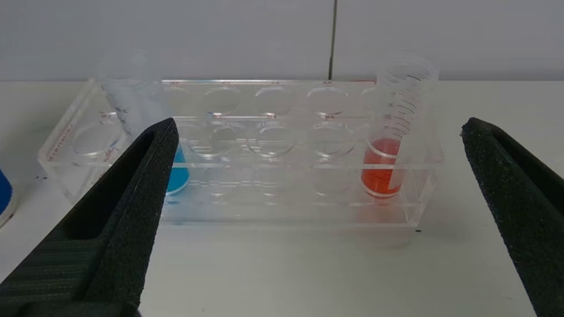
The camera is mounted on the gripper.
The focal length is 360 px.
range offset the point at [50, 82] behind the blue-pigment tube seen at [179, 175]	15 centimeters
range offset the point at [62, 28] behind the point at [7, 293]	30 centimeters
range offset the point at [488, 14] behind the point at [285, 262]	8 centimeters
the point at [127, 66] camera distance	40 centimeters
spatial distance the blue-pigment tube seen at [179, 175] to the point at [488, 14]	32 centimeters
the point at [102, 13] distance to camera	35 centimeters
